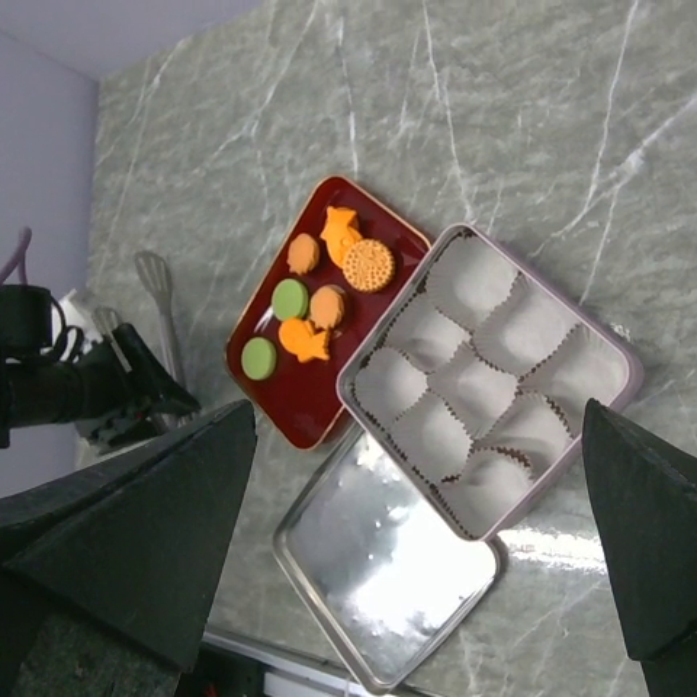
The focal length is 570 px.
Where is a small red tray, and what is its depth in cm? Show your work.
Pixel: (296, 395)
Edges: (266, 413), (384, 206)
Apparent span = sqrt((384 - 266)^2 + (413 - 206)^2) = 238 px
Real span ≈ 24.1 cm
Distance = focal length * real span / apparent span = 570 * 24.1 / 238 = 57.7 cm
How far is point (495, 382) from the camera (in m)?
0.45
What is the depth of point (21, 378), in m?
0.48
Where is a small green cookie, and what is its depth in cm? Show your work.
Pixel: (289, 296)
Edges: (290, 279), (290, 317)
Apparent span = 317 - 279 = 38 px
Real span ≈ 3.9 cm
Distance = focal length * real span / apparent span = 570 * 3.9 / 38 = 58.5 cm
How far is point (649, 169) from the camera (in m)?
0.43
